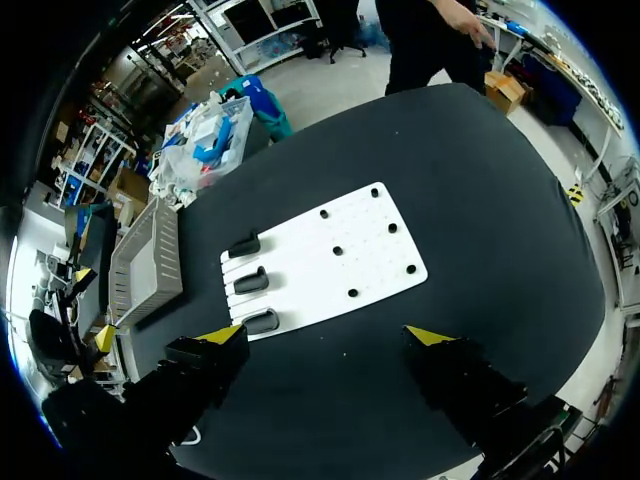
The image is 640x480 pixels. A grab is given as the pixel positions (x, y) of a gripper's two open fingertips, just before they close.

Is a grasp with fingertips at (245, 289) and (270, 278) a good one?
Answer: No

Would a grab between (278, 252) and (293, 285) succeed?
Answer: No

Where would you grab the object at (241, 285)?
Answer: [[254, 269], [261, 299]]

